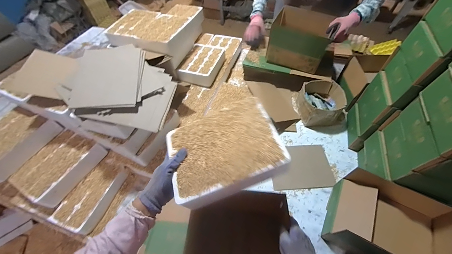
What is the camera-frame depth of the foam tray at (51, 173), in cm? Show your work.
Opposite edges: (87, 138), (27, 199)
Real size parallel to the image plane ≈ 31.6 cm
Size in pixels = √((87 - 27)² + (199 - 138)²) = 86 px
Focal length ≈ 190 px
Distance from the camera = focal length × real size / size in pixels = 190 × 31.6 / 86 = 69.8 cm
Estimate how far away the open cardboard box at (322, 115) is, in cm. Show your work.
Opposite edges: (295, 102), (347, 102)
Real size parallel to the image plane ≈ 24.4 cm
Size in pixels = 347 - 295 = 52 px
Distance from the camera = focal length × real size / size in pixels = 190 × 24.4 / 52 = 89.2 cm
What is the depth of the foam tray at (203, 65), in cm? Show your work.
Opposite edges: (211, 46), (190, 84)
Real size parallel to the image plane ≈ 23.3 cm
Size in pixels = √((211 - 190)² + (84 - 46)²) = 43 px
Distance from the camera = focal length × real size / size in pixels = 190 × 23.3 / 43 = 103.0 cm
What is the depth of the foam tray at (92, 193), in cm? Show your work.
Opposite edges: (120, 162), (64, 228)
Real size parallel to the image plane ≈ 32.3 cm
Size in pixels = √((120 - 64)² + (228 - 162)²) = 87 px
Distance from the camera = focal length × real size / size in pixels = 190 × 32.3 / 87 = 70.5 cm
